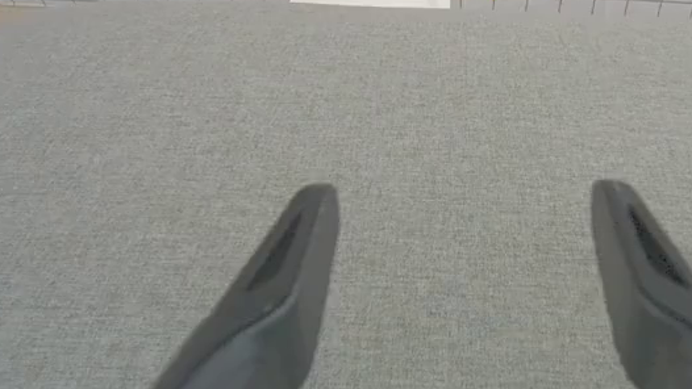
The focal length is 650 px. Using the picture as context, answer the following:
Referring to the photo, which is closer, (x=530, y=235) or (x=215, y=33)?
(x=530, y=235)

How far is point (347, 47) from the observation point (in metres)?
0.381

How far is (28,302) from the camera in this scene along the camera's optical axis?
26.1 cm

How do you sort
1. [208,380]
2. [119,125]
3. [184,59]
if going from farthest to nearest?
1. [184,59]
2. [119,125]
3. [208,380]

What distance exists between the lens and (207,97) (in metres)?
0.347

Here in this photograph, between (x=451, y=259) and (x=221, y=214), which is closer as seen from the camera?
(x=451, y=259)

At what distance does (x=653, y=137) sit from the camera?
0.295 meters

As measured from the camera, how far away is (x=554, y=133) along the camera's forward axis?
0.301 metres

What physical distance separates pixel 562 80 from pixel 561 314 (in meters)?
0.158

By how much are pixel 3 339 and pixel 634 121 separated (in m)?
0.286

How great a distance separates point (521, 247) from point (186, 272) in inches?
5.17

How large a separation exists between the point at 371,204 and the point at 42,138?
0.571ft

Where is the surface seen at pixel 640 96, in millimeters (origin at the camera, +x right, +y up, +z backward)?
(156, 53, -322)

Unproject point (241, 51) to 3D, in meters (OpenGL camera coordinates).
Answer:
(-0.060, 0.084, -0.383)

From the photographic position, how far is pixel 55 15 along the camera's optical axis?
46.5 centimetres

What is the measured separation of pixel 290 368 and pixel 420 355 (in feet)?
0.481

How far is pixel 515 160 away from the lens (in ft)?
0.947

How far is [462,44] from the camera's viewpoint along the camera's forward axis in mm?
376

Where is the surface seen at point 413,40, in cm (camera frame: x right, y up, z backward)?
(4.1, 9.5, -38.3)

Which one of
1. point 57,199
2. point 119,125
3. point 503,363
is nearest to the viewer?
point 503,363

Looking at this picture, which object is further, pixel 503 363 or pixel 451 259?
pixel 451 259

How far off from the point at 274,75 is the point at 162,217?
0.111 metres

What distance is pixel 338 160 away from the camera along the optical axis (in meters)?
0.299
